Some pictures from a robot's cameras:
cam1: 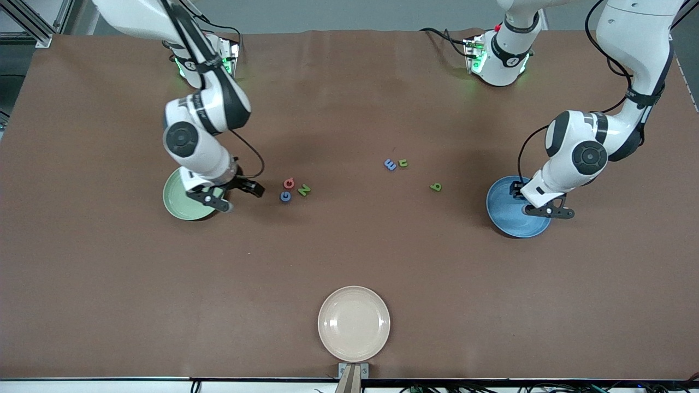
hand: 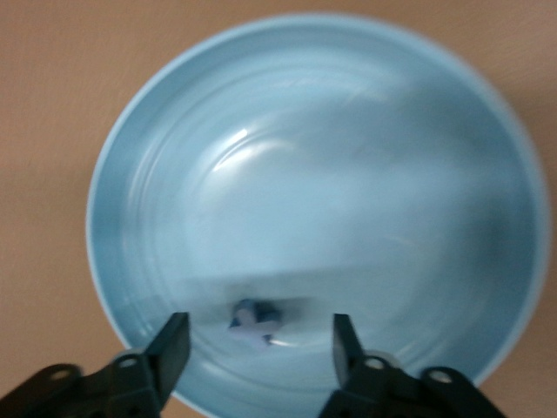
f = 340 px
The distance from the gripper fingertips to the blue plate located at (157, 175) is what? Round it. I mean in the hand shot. That's about 4 inches.
